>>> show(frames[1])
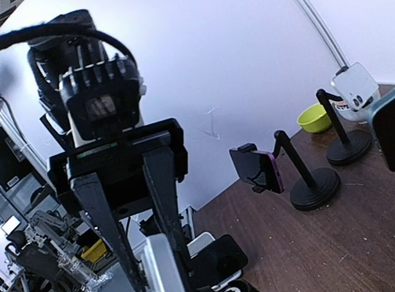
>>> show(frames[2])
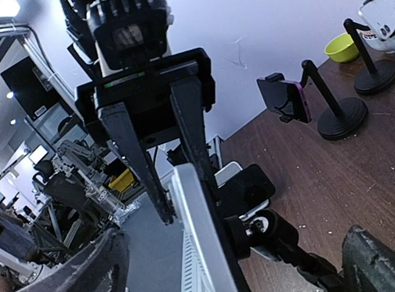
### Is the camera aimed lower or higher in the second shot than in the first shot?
Lower.

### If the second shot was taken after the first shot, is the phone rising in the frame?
Yes.

